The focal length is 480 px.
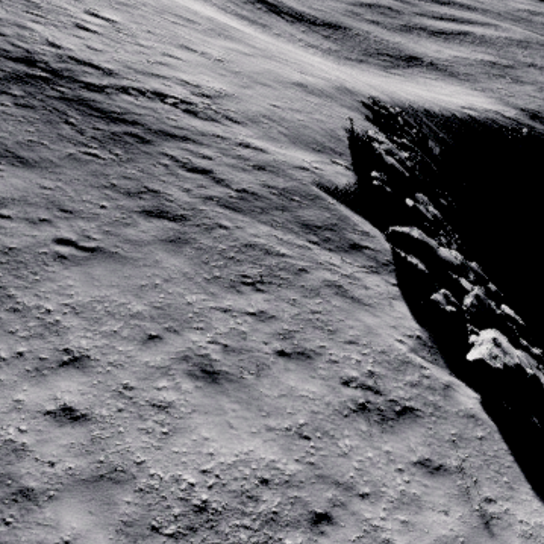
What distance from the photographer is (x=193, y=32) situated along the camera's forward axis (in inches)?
1101

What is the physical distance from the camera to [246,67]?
24817 mm

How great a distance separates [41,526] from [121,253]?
5.69 meters

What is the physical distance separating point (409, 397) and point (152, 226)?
270 inches

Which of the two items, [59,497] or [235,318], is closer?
[59,497]

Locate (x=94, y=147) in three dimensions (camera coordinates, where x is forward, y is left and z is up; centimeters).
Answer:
(1382, 499, 352)

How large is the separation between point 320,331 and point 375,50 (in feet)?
237

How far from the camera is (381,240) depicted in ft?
46.8

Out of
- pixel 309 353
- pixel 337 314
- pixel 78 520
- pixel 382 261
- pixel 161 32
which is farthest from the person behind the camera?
pixel 161 32

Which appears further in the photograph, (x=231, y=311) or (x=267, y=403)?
(x=231, y=311)

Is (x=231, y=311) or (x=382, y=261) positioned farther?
(x=382, y=261)

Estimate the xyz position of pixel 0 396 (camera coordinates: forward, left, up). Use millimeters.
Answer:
(7232, 3971, -1823)

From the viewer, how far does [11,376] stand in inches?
297

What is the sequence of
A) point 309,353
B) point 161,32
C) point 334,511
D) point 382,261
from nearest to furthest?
point 334,511 < point 309,353 < point 382,261 < point 161,32

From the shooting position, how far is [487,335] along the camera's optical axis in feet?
35.4

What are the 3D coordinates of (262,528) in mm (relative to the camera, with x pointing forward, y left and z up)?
(6600, 113, -3473)

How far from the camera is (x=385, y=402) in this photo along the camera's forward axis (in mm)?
8899

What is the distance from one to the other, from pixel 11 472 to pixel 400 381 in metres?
6.65

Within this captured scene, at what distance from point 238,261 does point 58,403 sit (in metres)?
5.09

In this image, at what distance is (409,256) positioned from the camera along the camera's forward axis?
15012 mm

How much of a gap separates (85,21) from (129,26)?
248 cm

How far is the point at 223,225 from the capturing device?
12302 millimetres

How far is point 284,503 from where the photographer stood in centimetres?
694
